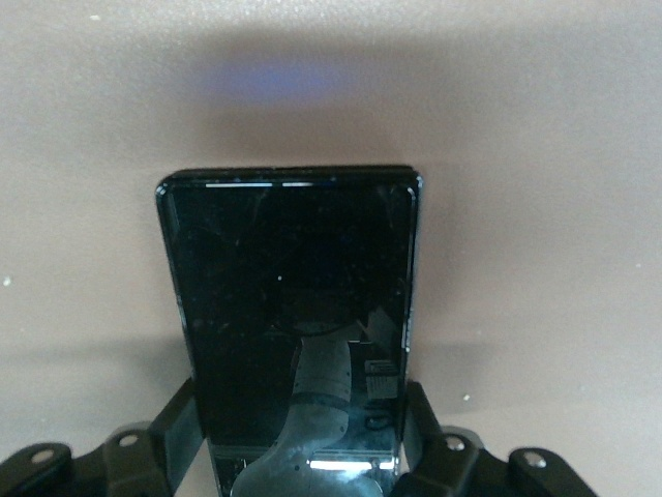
From where this photo was taken, how far away is the surface at 615,313? -> About 5.4 inches.
From where this photo was taken, how far away is the phone near 295,312? -> About 4.8 inches.
From where this photo was taken, how far away is the surface at 41,446? -> About 4.1 inches.
From where this photo was taken, how far away is the surface at 516,465? -> About 3.9 inches.
From where this photo was taken, how far away is the surface at 111,286? -> About 5.1 inches.
From where this photo was taken, how far away is the surface at 307,461? -> About 5.5 inches.
How much distance separates the camera from the surface at 497,129? -> About 4.3 inches.
